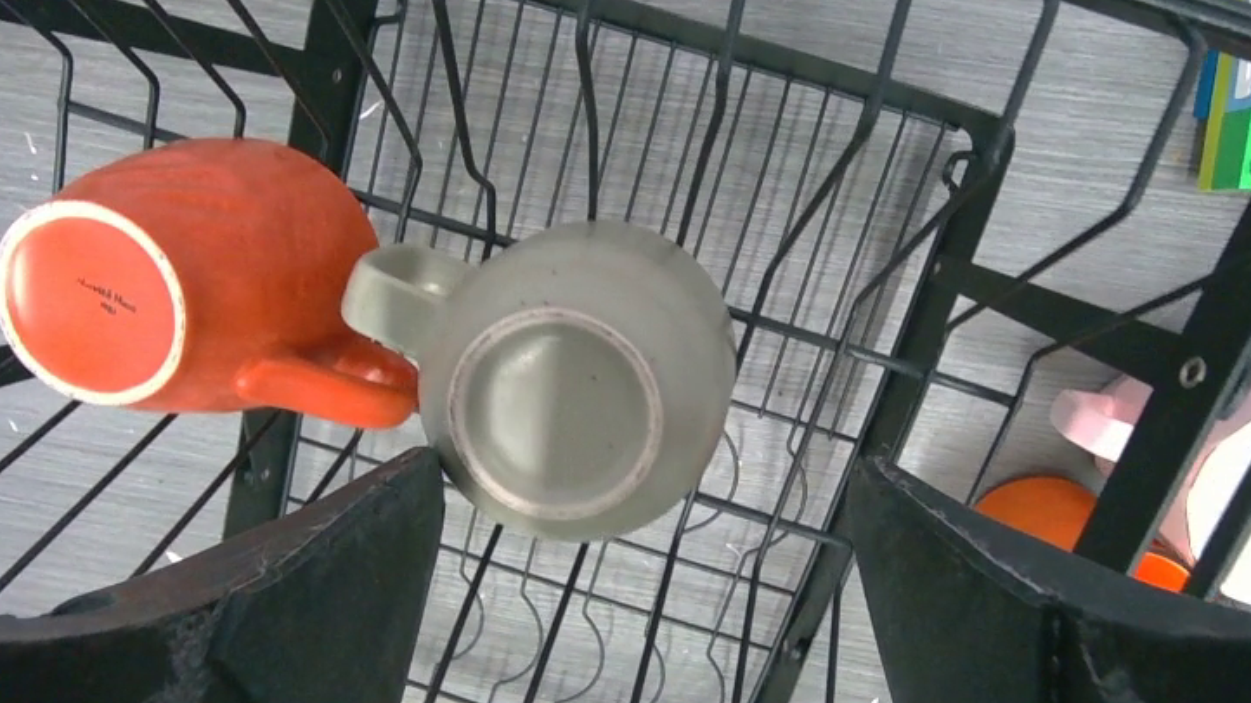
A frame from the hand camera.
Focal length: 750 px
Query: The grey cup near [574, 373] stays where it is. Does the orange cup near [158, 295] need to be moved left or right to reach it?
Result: Right.
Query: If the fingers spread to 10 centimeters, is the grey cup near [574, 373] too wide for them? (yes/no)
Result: No.
